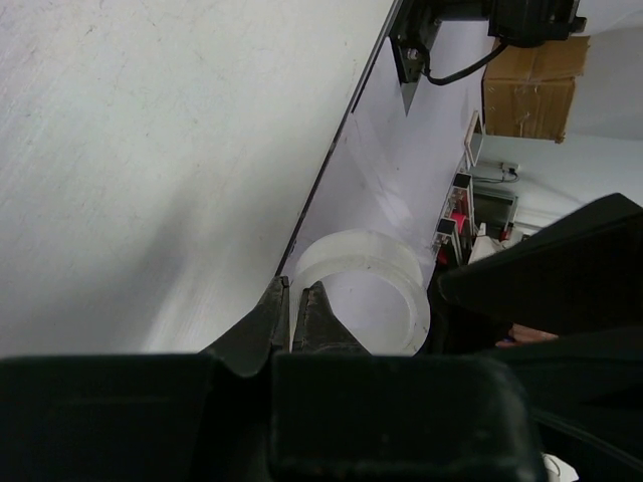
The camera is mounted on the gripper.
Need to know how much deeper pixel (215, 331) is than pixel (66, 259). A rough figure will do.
The camera's distance to pixel (215, 331) is greater than its distance to pixel (66, 259) by 99 millimeters.

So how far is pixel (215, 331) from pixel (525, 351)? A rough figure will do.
The real-world distance between pixel (215, 331) and pixel (525, 351) is approximately 202 millimeters.

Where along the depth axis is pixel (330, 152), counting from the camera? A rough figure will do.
Relative to the camera, pixel (330, 152) sits at a depth of 334 millimeters.

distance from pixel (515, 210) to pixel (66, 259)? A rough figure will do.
Taking depth into account, pixel (515, 210) and pixel (66, 259) are 2879 millimeters apart.

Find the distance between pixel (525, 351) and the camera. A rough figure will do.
The z-distance from the camera to pixel (525, 351) is 110 millimeters.

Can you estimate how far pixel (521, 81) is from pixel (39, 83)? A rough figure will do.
Pixel (39, 83) and pixel (521, 81) are 826 millimeters apart.

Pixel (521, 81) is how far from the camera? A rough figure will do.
The depth of pixel (521, 81) is 749 millimeters.

